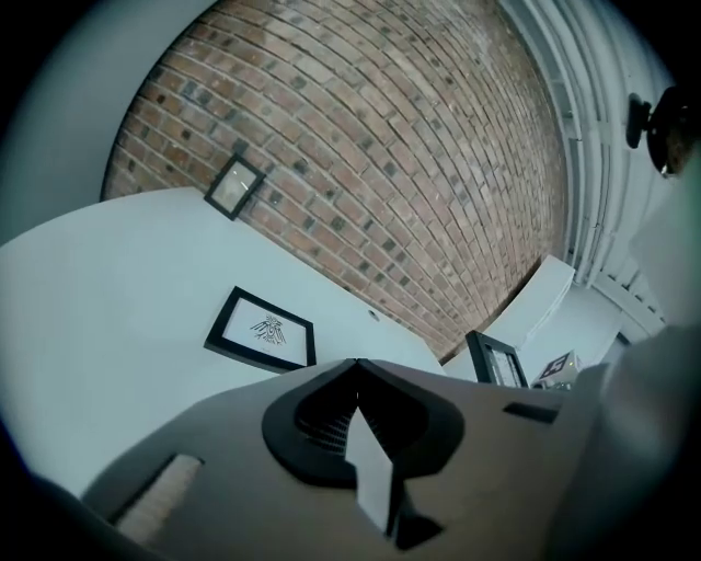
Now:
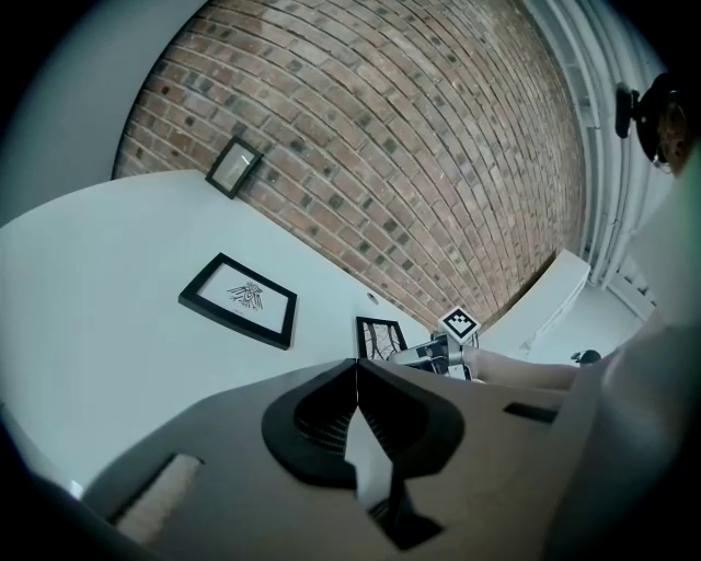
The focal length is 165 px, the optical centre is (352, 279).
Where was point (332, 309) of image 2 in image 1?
[342, 332]
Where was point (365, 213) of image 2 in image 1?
[365, 234]
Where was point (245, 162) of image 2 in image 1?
[247, 183]
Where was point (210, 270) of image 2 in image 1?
[230, 307]
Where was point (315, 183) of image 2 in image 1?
[318, 205]
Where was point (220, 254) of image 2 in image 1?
[236, 288]
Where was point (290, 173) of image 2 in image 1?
[293, 195]
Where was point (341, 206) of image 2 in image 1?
[342, 228]
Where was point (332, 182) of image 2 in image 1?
[334, 204]
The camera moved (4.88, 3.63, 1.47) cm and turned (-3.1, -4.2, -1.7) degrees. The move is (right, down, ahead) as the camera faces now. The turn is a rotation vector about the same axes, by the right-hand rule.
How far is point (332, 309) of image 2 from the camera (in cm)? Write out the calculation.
Match in image 1: (342, 332)
Lens distortion: small
Corrected for the turn = (342, 332) rotated by (3.1, 4.2, 1.7) degrees = (353, 322)
Disparity in x = 353 − 332 = 21 px
Pixels from centre = 353 − 352 = 1 px
Depth = (focal length × move right − pixels from centre × move ahead) ÷ disparity = (165 × 4.88 − 1 × 1.47) ÷ 21 = (805.2 − 1.47) ÷ 21 = 803.73 ÷ 21 = 38.3 cm
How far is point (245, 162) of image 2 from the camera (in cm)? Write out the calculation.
Match in image 1: (247, 183)
Lens distortion: too large to triangulate
Estimated depth ≈ 35.3 cm
